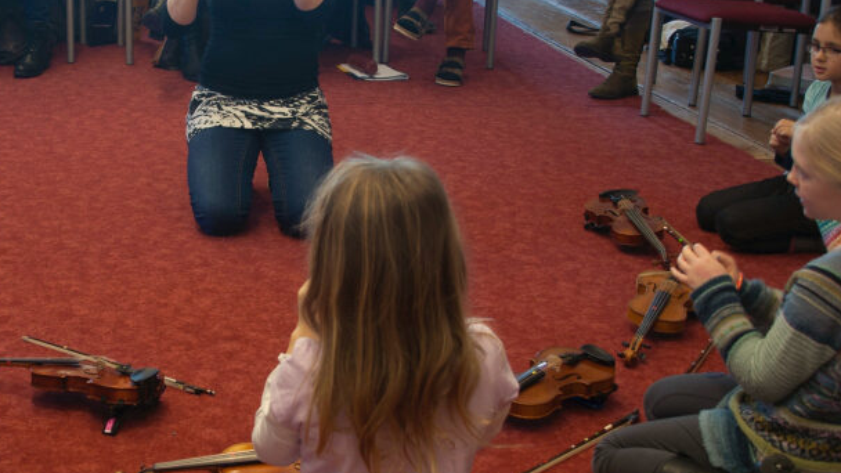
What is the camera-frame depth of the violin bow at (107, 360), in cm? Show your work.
Edge pixels: (21, 337), (215, 395)
Physical size across the view ≈ 39.5 cm
Size in the image = √((215 - 21)² + (395 - 337)²) = 202 px
Focal length ≈ 1280 px
Distance = focal length · physical size / size in the image = 1280 · 39.5 / 202 = 250.3 cm
